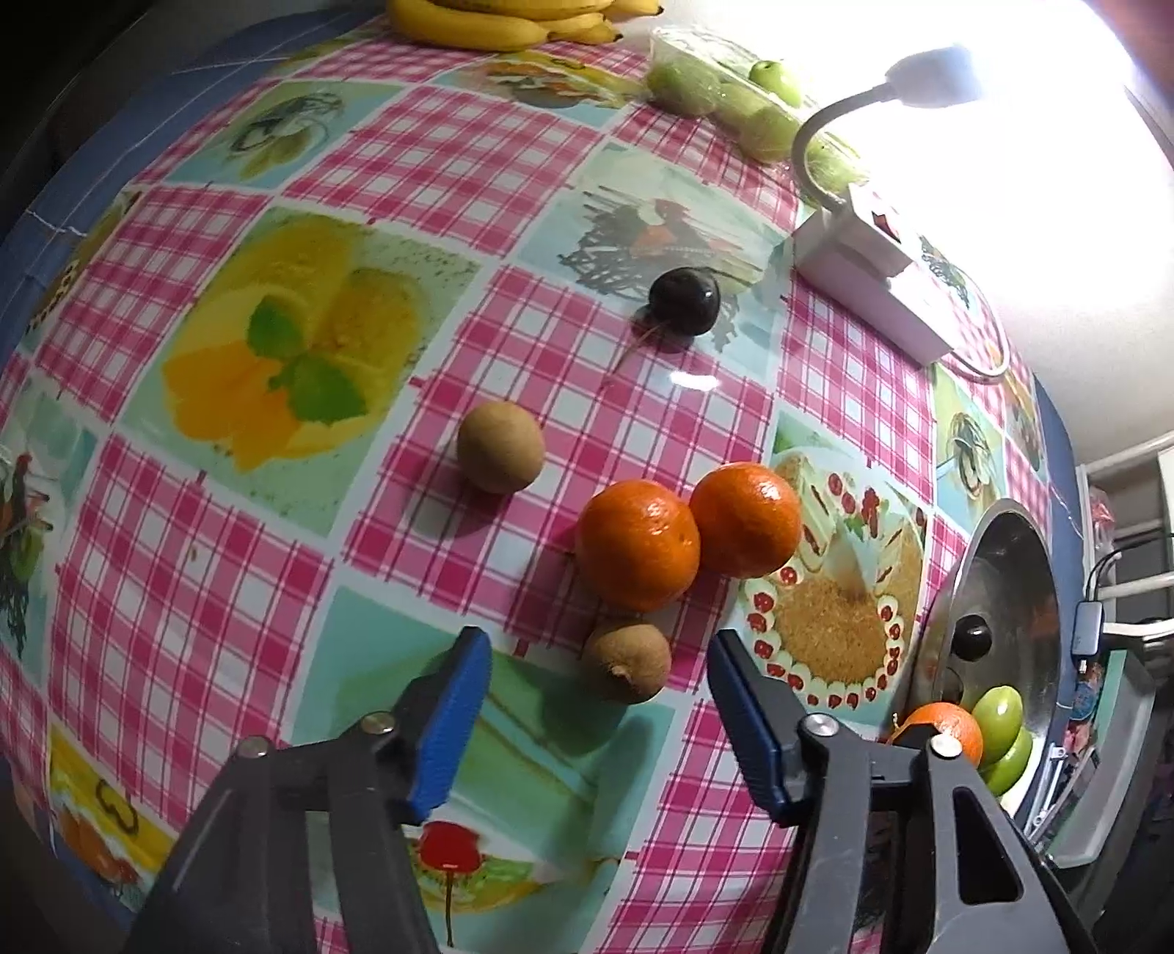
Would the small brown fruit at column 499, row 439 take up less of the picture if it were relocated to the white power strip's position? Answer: yes
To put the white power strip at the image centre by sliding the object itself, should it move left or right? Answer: left
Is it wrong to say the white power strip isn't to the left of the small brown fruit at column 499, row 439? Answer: no
